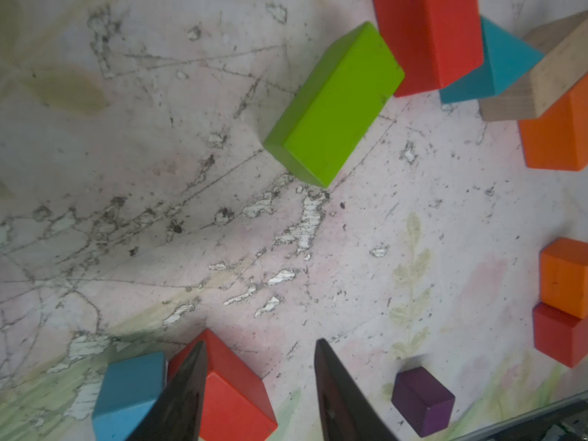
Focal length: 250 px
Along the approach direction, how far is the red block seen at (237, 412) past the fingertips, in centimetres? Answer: Approximately 0.9 cm.
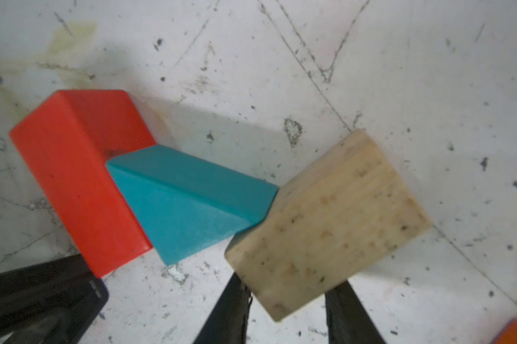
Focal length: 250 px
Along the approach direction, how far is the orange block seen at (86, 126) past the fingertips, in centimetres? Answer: Approximately 1.4 cm.
